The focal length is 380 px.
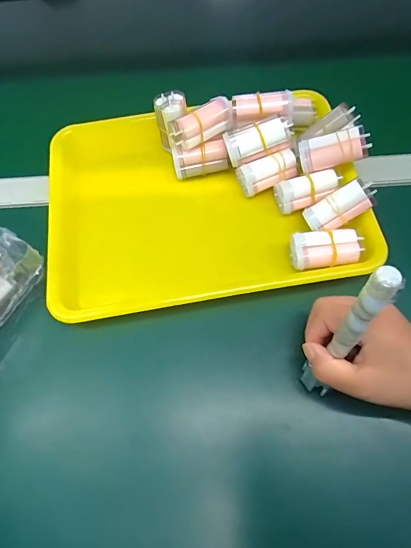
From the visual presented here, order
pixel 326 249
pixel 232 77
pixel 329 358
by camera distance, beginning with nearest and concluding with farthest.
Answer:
pixel 329 358 < pixel 326 249 < pixel 232 77

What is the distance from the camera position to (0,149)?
1.603 metres

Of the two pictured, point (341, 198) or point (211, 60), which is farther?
point (211, 60)

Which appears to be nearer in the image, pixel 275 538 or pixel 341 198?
pixel 341 198

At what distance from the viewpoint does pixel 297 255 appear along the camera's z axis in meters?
0.374

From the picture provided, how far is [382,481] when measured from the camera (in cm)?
38.9

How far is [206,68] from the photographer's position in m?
1.439

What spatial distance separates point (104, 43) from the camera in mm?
1621

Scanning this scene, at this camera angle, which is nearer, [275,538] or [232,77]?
[275,538]

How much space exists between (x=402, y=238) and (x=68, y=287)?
0.583 m

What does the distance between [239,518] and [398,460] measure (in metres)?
0.193

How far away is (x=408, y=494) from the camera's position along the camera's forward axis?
0.374 m

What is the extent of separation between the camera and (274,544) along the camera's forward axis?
42.5cm

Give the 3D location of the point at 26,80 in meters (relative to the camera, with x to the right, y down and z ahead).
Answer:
(-0.721, -0.777, 1.543)

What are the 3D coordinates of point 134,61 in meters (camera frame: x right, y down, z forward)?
(-0.303, -0.912, 1.647)

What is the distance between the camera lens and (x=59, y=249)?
0.410 m

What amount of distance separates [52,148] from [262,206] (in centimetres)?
26.0

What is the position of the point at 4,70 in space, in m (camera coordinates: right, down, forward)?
(-0.788, -0.800, 1.508)

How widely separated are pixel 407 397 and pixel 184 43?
1.511m

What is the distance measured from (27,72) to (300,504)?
5.711 ft

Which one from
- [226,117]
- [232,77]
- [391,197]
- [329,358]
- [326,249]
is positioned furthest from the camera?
[232,77]

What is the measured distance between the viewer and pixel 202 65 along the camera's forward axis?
1453 mm

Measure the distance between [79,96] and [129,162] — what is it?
1.355 m
